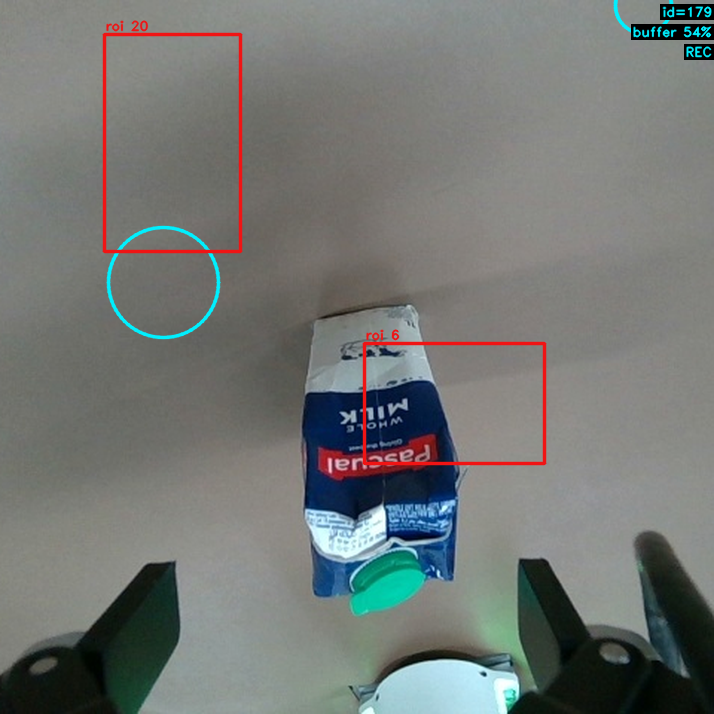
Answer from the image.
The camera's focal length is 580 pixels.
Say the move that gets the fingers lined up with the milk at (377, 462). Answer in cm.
right 0.8 centimeters / up 0.2 centimeters
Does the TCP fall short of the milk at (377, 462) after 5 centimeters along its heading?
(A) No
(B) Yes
B
